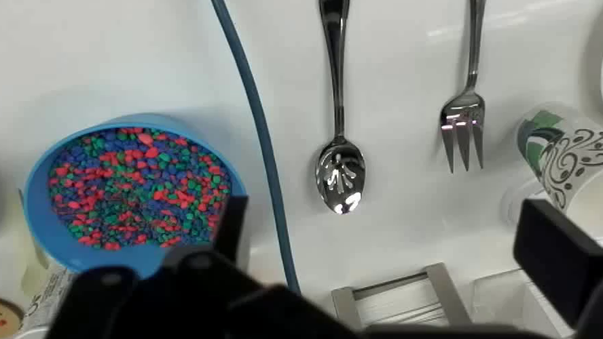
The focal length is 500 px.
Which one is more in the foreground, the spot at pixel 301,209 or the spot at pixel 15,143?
Comparing the spot at pixel 301,209 with the spot at pixel 15,143, the nearer to the camera is the spot at pixel 15,143.
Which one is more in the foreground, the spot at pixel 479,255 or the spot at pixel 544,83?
Comparing the spot at pixel 479,255 with the spot at pixel 544,83, the nearer to the camera is the spot at pixel 544,83.
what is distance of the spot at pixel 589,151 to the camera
Looking through the camera, the spot at pixel 589,151 is about 415 millimetres away.
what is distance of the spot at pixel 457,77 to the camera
The spot at pixel 457,77 has a depth from the camera of 446 millimetres.
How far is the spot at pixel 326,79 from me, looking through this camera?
From the viewpoint of this photo, the spot at pixel 326,79 is 425 millimetres away.
